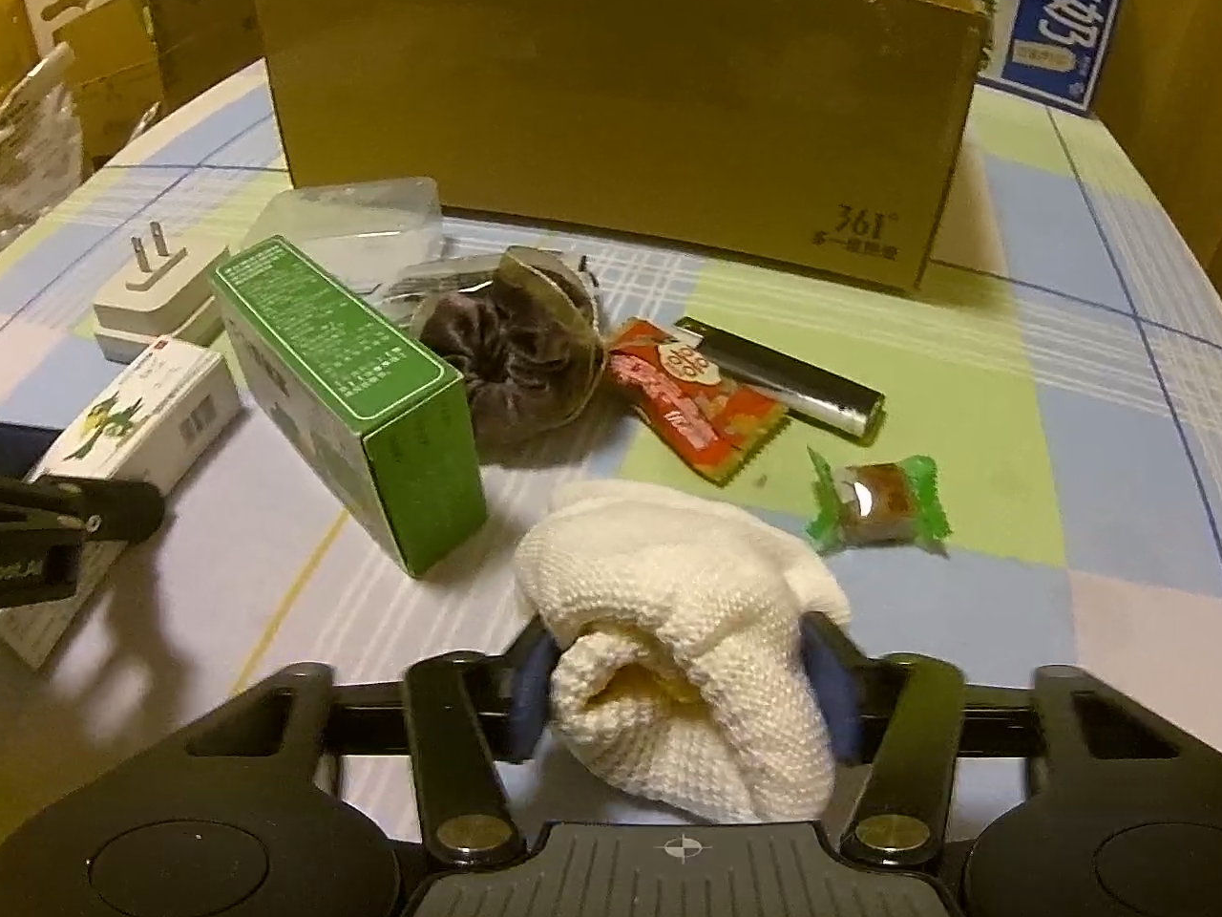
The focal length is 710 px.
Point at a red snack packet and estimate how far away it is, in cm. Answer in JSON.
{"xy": [691, 395], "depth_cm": 23.0}
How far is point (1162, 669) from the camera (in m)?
0.18
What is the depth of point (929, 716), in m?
0.08
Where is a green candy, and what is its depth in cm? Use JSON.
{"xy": [881, 502], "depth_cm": 20.4}
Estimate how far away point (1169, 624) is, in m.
0.19
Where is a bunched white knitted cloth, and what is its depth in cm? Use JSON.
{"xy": [684, 589], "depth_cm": 11.5}
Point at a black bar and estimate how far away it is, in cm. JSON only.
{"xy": [778, 371], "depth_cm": 24.7}
